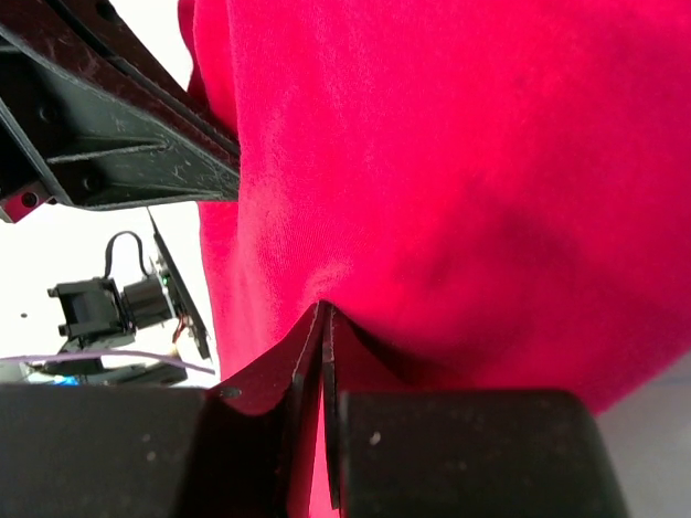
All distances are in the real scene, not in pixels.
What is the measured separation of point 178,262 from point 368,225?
461mm

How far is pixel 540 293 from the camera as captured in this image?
0.100 m

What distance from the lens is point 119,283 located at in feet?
1.930

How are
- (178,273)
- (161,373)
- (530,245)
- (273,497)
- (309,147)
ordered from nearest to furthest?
(273,497) → (530,245) → (309,147) → (178,273) → (161,373)

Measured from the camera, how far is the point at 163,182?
173 millimetres

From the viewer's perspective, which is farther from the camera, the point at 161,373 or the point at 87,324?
the point at 161,373

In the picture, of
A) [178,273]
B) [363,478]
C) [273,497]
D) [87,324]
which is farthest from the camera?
[178,273]

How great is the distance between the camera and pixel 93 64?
14.3 centimetres

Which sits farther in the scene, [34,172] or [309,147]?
[34,172]

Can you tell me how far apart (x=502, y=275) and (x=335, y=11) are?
7.8 centimetres

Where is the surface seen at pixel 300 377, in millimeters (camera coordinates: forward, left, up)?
(83, 9, -23)

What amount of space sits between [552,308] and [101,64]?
0.157m

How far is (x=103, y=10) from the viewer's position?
15.4cm

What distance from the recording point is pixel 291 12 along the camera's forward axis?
122mm

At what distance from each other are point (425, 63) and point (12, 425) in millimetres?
97

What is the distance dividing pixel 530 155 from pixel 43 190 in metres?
0.181

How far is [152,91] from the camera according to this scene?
15.2 centimetres

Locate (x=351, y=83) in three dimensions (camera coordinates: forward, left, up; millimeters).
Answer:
(117, -2, 47)

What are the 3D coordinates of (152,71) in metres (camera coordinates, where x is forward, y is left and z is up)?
(0.153, 0.069, 0.067)

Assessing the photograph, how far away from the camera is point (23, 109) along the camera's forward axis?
15.1 centimetres

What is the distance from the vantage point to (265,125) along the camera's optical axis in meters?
0.149

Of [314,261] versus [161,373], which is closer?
[314,261]

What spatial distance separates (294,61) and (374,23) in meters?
0.037
